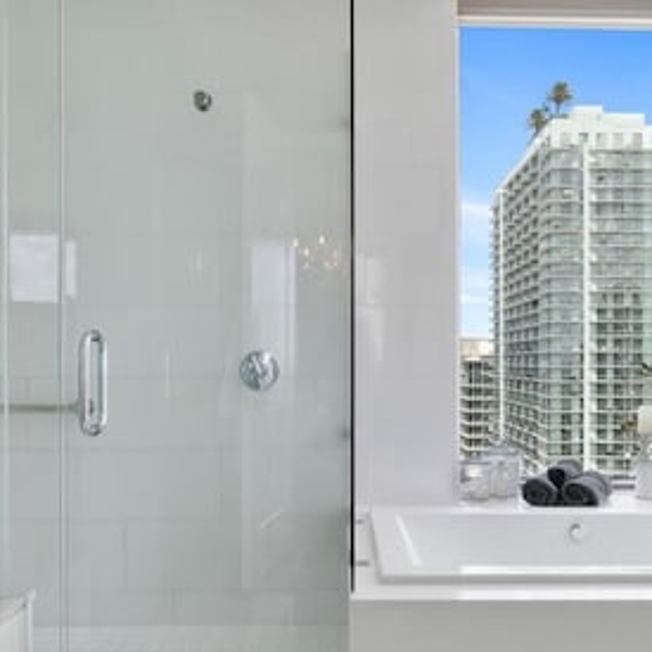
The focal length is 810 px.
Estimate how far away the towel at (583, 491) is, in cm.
304.3
